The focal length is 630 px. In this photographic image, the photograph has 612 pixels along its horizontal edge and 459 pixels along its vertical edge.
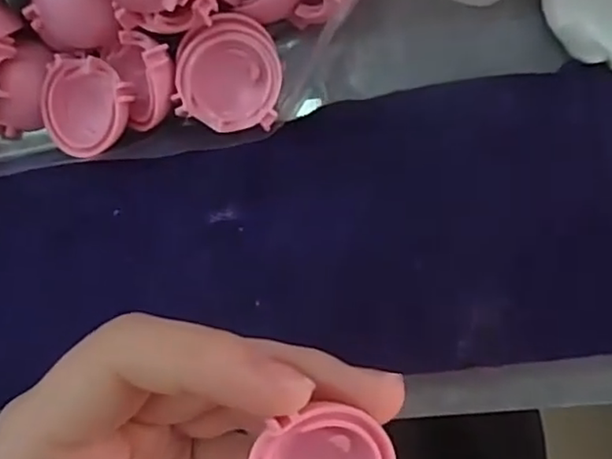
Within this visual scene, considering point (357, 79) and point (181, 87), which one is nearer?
point (181, 87)

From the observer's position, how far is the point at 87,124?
18.5cm

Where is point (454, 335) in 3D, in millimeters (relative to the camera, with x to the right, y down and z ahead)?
(43, 31, 194)

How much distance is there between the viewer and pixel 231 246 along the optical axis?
19.1 cm

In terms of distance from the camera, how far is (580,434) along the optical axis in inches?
40.34

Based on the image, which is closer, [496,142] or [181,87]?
[181,87]

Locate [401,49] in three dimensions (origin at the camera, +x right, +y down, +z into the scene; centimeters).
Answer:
(2.9, -5.7, 20.2)

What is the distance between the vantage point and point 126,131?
0.607 ft

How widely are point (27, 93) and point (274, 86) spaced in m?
0.077

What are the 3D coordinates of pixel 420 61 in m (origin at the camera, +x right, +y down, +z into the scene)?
(0.035, -0.053, 0.202)

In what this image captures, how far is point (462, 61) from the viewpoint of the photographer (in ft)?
0.665

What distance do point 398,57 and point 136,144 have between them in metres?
0.087

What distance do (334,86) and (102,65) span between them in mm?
72

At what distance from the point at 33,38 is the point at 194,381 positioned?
0.128m

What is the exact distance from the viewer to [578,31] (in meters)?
0.193

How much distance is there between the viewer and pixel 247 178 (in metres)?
0.189

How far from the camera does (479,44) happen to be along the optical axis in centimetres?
20.2

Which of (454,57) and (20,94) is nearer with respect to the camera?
(20,94)

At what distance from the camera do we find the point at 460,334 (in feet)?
0.637

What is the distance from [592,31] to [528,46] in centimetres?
1.7

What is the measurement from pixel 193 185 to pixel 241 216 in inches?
0.70
